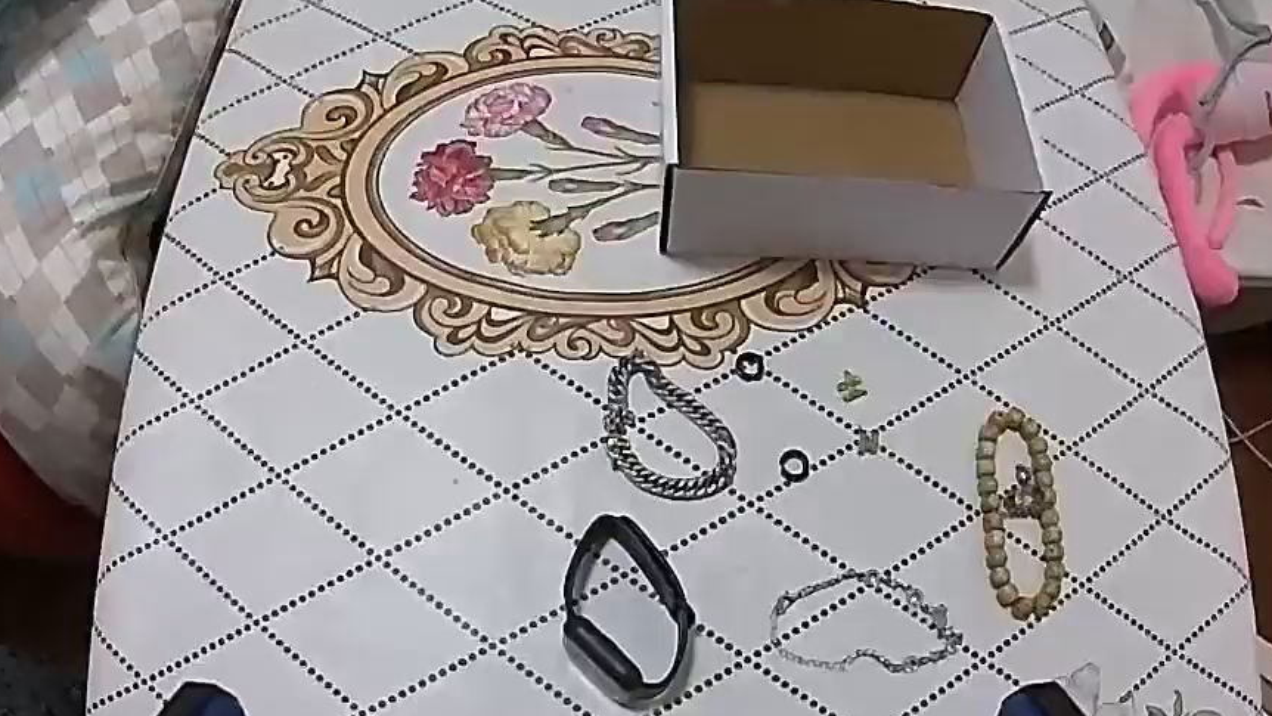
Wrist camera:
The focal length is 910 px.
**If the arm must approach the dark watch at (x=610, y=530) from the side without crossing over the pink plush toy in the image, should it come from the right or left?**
Left

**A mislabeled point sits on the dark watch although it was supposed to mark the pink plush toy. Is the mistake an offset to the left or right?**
Left

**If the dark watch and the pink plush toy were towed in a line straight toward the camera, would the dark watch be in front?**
Yes

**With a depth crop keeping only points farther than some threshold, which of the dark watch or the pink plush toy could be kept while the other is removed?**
The pink plush toy

